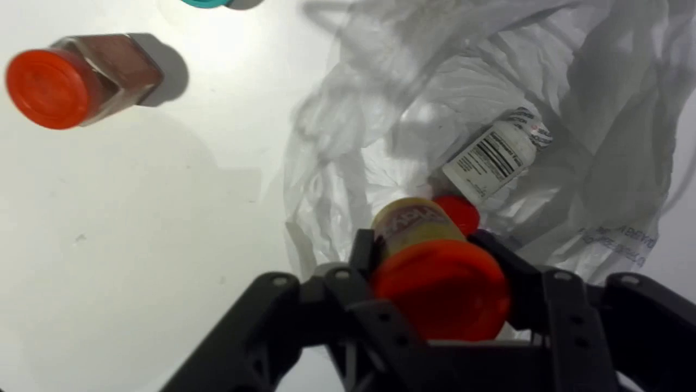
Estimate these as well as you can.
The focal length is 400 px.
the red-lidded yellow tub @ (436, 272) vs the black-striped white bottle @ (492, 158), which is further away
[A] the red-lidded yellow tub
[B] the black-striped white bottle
B
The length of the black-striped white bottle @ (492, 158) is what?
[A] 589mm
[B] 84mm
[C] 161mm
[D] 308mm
B
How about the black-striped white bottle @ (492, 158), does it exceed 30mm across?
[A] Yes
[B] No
A
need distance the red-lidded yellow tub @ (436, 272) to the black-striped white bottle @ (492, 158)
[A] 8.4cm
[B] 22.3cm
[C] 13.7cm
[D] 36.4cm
B
